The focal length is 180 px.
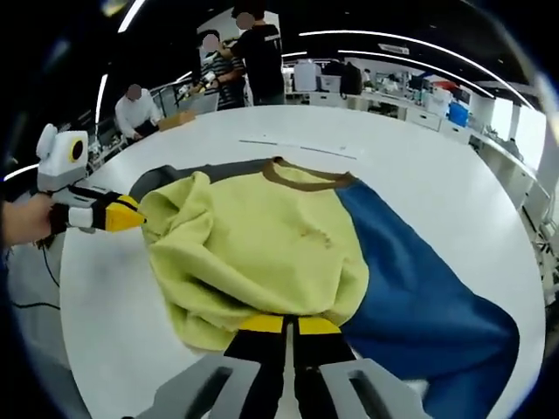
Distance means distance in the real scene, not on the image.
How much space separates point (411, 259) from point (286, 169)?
0.207 meters

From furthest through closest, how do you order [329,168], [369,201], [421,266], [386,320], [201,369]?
[329,168]
[369,201]
[421,266]
[386,320]
[201,369]

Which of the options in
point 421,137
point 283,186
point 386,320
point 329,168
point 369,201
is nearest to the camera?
point 386,320

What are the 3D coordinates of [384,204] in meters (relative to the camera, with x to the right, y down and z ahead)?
(0.116, -0.026, 0.198)

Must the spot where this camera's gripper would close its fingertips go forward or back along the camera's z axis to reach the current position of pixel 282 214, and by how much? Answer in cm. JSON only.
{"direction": "forward", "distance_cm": 6.2}

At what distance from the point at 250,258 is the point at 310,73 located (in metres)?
2.407

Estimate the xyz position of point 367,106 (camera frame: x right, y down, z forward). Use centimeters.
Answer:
(195.9, -295.0, 350.8)

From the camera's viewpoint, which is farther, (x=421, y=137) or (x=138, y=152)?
(x=138, y=152)

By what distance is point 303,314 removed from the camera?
97 mm

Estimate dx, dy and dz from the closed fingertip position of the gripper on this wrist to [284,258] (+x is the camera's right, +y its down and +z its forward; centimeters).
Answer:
(-1.3, -3.1, 0.8)

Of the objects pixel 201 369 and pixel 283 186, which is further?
pixel 283 186

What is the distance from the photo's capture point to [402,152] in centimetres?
32.4

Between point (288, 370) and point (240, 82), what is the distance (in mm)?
1670

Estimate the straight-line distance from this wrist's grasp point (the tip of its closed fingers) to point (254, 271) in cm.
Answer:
4.2

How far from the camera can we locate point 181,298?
0.344 feet

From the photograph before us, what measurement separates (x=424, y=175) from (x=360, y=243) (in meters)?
0.227

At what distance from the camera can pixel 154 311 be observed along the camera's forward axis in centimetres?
12.1

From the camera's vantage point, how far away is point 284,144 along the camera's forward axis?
365 millimetres

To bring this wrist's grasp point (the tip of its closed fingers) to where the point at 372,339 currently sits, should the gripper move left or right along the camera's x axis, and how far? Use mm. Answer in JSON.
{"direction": "right", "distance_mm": 47}

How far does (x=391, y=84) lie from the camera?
3375mm

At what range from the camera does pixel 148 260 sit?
0.529 feet

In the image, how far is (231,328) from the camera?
4.12 inches

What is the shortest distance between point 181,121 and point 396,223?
134.0cm

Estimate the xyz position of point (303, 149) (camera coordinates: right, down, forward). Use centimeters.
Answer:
(3.2, -14.9, 33.6)

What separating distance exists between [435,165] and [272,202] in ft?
1.169

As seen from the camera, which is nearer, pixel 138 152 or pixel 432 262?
pixel 432 262

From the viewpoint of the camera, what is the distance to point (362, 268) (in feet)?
0.413
